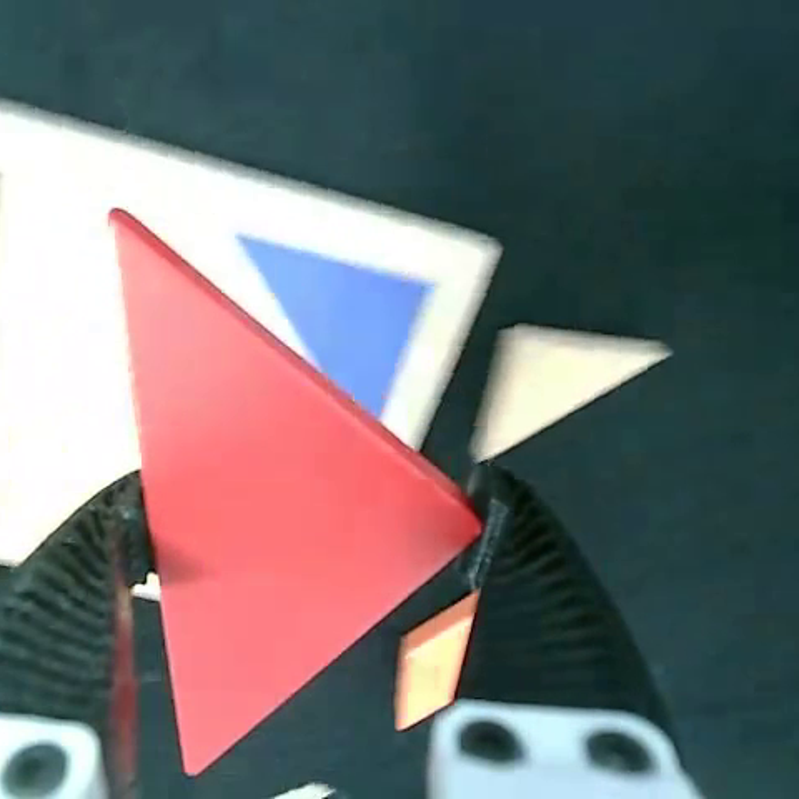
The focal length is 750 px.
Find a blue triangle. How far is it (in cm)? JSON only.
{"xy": [352, 312], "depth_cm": 18.0}
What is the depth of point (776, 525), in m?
0.206
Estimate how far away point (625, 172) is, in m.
0.166
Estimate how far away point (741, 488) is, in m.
0.201
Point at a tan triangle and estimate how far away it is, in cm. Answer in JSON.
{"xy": [546, 373], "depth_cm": 18.2}
